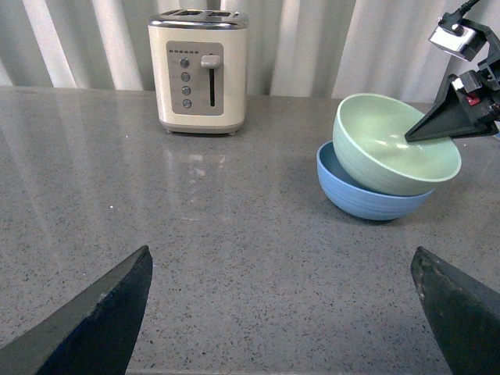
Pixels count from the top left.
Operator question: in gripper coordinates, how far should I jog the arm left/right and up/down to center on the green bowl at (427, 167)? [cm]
20 right and 9 down
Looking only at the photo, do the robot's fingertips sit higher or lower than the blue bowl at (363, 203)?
lower
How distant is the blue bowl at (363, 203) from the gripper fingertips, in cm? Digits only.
24
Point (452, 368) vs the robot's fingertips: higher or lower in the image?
lower
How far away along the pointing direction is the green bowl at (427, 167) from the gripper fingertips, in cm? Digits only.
25
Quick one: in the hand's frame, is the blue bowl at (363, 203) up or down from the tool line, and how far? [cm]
10 down
